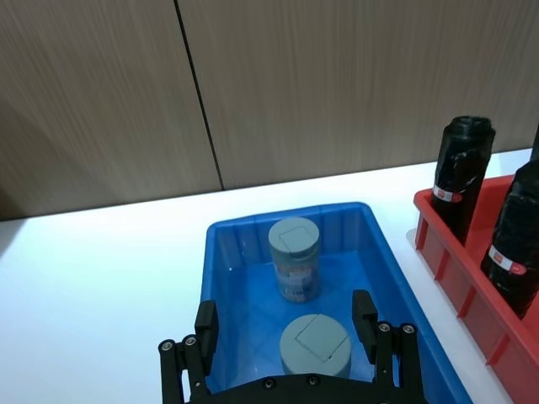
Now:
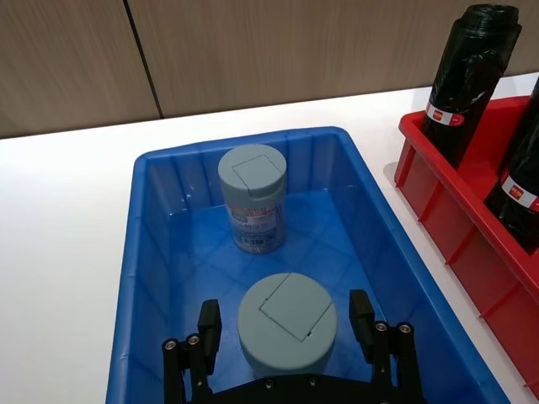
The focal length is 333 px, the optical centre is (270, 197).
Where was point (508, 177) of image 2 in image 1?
[491, 245]
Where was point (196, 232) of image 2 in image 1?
[250, 284]
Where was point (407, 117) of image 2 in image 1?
[419, 193]
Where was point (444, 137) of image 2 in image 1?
[447, 211]
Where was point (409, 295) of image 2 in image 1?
hidden
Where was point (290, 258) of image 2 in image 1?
[324, 308]
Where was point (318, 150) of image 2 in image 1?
[347, 220]
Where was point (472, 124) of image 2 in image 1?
[471, 200]
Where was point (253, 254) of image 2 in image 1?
[294, 303]
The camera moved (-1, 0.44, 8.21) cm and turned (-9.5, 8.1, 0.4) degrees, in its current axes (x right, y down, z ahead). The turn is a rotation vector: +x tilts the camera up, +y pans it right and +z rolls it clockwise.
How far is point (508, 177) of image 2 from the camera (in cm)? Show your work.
Match in image 1: (491, 245)
Lens distortion: small
Corrected for the turn = (491, 245) rotated by (9.5, -8.1, -0.4) degrees = (427, 187)
Parallax in x = 427 - 508 = -81 px
Pixels from centre = 427 - 270 = 157 px
Depth = (focal length * move right - pixels from centre * move ahead) / parallax = (333 * (-1) - 157 * 8.21) / (-81) = (-333 - 1288.97) / (-81) = -1621.97 / (-81) = 20.0 cm
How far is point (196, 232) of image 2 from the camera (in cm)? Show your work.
Match in image 1: (250, 284)
Lens distortion: small
Corrected for the turn = (250, 284) rotated by (9.5, -8.1, -0.4) degrees = (204, 228)
Parallax in x = 204 - 196 = 8 px, too small to triangulate
Estimated depth ≈ 28.6 cm
